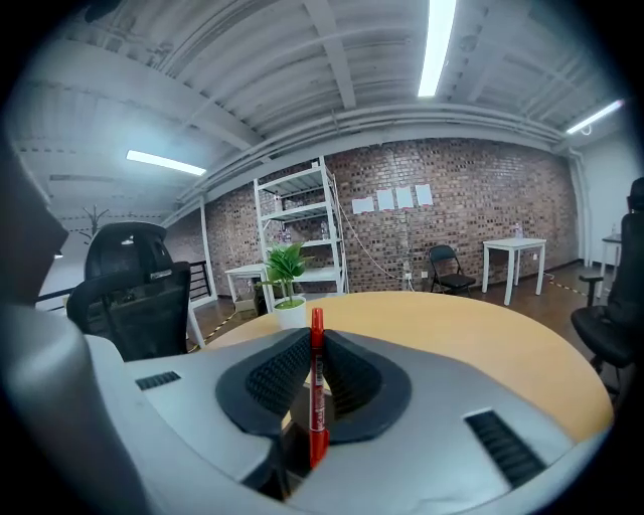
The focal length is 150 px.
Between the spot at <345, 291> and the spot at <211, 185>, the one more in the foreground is the spot at <345, 291>.
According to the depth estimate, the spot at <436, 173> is 1.66 meters from the camera.
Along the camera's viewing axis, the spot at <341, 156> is 2.04 meters out.
